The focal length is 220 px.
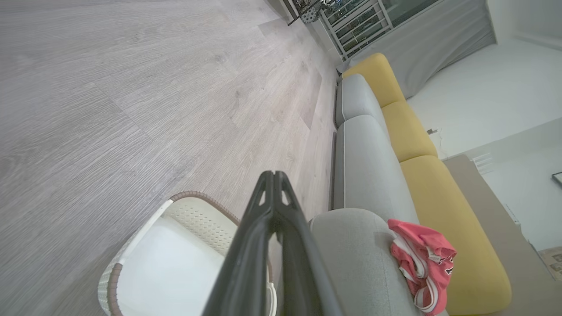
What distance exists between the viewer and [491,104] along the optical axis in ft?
7.55

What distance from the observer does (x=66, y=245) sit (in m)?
0.35

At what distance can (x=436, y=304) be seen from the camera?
1.607 feet

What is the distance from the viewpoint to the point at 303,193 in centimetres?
106.1

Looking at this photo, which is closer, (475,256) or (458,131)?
(475,256)

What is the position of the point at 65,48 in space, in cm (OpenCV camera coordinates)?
(-48.7, -23.4, 46.5)

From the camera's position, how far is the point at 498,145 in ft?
6.44

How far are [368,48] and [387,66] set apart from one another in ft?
2.65

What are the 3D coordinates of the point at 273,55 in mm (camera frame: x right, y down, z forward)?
(-41, -662, 1490)

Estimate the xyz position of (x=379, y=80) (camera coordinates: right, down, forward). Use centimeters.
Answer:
(132.0, -92.6, 281.3)

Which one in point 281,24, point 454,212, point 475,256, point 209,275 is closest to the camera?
point 209,275

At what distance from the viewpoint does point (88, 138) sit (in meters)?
0.44

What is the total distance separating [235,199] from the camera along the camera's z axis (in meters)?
0.70

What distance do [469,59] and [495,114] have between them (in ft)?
5.39

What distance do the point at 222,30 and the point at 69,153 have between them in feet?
2.96

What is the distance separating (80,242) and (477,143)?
2862mm

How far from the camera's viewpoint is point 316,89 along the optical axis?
2.04 m

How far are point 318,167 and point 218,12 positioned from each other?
1023 mm

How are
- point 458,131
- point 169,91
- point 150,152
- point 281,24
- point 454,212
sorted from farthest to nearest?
point 458,131
point 281,24
point 454,212
point 169,91
point 150,152

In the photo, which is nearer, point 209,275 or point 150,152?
point 209,275

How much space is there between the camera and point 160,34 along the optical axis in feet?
2.35

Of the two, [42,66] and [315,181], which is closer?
[42,66]

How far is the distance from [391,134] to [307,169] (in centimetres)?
160.8
